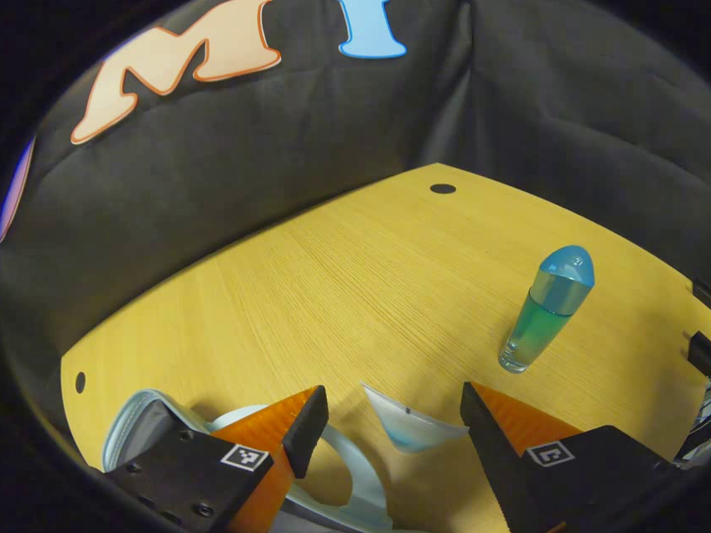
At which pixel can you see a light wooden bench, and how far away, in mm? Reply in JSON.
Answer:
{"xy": [357, 267], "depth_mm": 354}

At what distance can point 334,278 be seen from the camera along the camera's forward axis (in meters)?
0.343

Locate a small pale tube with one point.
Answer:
(410, 420)

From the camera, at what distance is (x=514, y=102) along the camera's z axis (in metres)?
0.500

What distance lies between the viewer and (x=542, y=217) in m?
0.402

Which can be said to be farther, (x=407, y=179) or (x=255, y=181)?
(x=407, y=179)

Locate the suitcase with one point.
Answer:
(368, 497)

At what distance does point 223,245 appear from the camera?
0.454 metres

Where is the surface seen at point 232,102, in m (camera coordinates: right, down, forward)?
(-0.197, -0.284, 0.306)

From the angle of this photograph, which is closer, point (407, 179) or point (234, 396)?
point (234, 396)

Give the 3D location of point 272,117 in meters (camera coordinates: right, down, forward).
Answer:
(-0.144, -0.274, 0.361)

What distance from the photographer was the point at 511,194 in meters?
0.487

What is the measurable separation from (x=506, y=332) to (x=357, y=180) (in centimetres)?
44.1

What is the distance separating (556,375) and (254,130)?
0.538m

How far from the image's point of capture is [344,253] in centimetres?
38.3

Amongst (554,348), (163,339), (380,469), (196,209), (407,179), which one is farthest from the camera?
(407,179)

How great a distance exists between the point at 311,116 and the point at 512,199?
42.8 cm

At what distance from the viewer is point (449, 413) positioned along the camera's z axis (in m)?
0.182

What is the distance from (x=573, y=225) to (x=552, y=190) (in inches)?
10.43

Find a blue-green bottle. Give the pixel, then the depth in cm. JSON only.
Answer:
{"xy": [547, 309], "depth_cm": 13.8}

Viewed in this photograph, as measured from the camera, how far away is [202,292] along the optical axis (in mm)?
366
